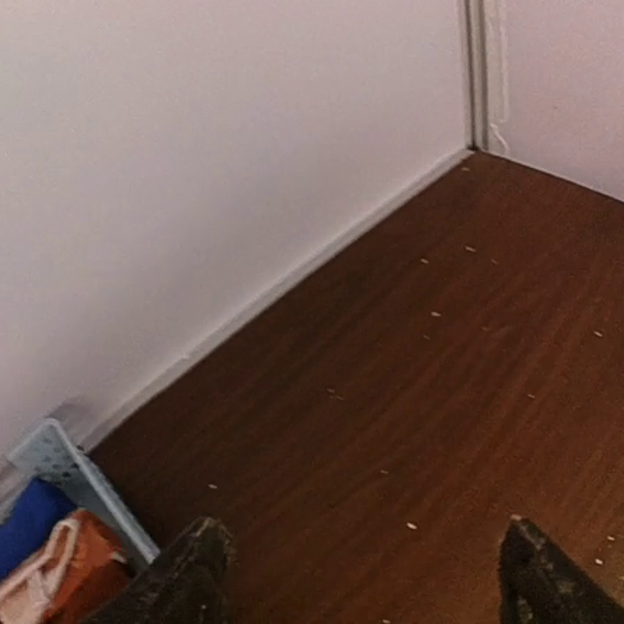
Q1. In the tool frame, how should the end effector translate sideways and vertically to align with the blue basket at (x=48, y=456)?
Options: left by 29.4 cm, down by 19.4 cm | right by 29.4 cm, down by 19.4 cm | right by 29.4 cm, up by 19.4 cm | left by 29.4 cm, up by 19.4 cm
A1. left by 29.4 cm, down by 19.4 cm

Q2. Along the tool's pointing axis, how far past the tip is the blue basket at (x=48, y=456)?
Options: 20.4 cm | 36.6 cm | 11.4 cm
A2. 20.4 cm

